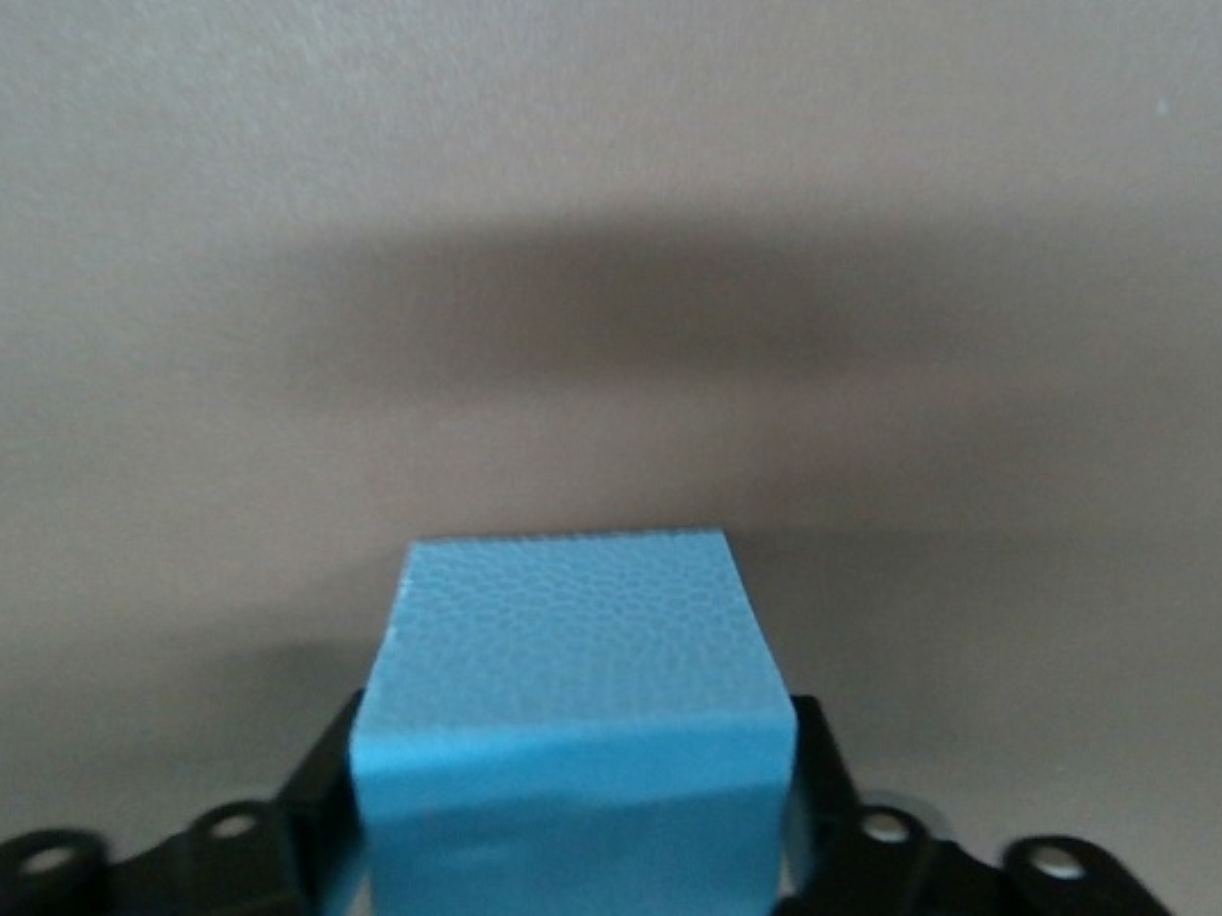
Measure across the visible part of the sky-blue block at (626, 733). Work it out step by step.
Physical span ≈ 6.0 cm
Endpoints: (352, 733), (793, 733)
Apparent span = 793 - 352 = 441 px
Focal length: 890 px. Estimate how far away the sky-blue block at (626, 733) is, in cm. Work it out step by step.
Depth = focal length · physical span / apparent span = 890 · 6.0 / 441 = 12.1 cm
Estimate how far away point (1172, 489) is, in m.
0.183
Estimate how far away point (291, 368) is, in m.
0.156
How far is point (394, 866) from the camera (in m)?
0.121
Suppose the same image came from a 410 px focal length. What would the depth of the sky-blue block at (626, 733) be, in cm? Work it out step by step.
Depth = focal length · physical span / apparent span = 410 · 6.0 / 441 = 5.6 cm
